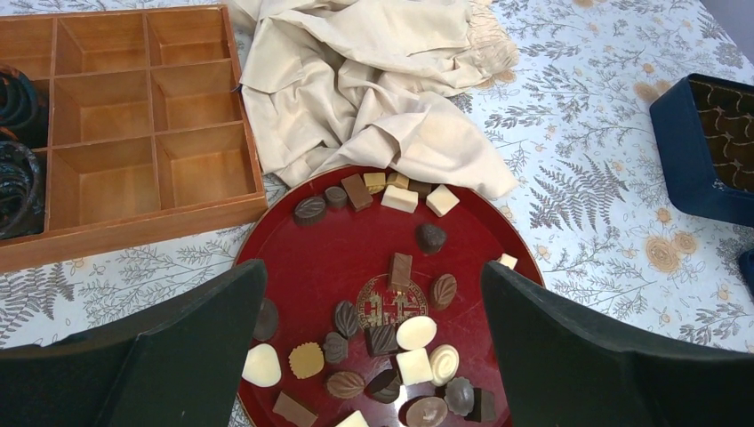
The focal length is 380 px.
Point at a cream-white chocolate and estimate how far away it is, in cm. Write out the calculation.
Pixel: (417, 329)
Edges: (397, 339), (436, 325)
Size in the image = √((436 − 397)² + (339 − 325)²) = 41 px
True size ≈ 3.9 cm
Distance from the camera = focal length × true size ÷ size in the image = 380 × 3.9 ÷ 41 = 36.1 cm
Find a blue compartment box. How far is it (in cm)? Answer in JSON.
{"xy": [702, 111], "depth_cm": 49.3}
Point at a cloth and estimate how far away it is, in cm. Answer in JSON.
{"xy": [356, 62], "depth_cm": 43.3}
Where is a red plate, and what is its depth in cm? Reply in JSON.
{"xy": [325, 258], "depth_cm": 37.4}
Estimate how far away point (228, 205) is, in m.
0.339
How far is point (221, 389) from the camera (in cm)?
10.8
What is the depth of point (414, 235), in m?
0.399
